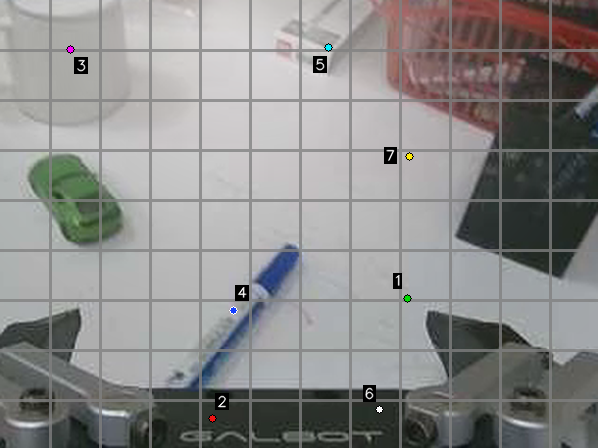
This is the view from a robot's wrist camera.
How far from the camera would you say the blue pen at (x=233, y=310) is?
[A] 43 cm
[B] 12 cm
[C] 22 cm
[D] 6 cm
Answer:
[A] 43 cm
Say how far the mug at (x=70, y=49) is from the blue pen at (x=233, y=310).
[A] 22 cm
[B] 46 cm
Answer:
[A] 22 cm
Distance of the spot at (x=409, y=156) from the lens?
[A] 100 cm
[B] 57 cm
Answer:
[B] 57 cm
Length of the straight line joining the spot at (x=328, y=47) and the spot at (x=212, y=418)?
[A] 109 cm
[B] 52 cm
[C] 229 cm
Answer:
[B] 52 cm
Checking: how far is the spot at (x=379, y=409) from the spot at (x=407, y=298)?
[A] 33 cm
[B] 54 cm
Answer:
[A] 33 cm
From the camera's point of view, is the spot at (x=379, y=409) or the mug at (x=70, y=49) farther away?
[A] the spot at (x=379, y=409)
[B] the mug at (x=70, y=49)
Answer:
[B] the mug at (x=70, y=49)
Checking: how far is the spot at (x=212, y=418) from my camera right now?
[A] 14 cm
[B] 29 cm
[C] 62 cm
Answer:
[A] 14 cm
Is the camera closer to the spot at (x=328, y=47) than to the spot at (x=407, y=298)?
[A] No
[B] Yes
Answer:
[A] No
